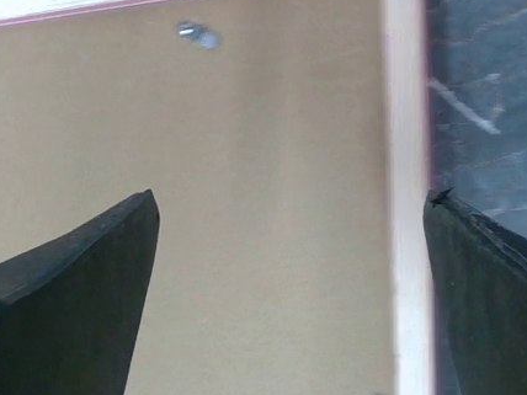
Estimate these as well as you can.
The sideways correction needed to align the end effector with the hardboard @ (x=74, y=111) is 13 cm left.
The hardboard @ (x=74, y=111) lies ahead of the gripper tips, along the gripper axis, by 13 cm.
